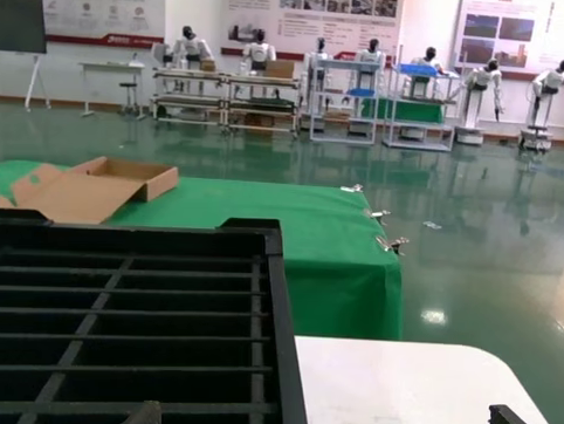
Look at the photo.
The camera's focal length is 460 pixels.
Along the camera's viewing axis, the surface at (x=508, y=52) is 6209 mm out.
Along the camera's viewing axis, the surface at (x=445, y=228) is 3361 mm out.
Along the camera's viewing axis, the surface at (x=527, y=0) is 6035 mm out.
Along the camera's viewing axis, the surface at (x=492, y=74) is 5743 mm out.
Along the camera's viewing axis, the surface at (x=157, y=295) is 433 mm out.
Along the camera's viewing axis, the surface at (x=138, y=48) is 6931 mm out.
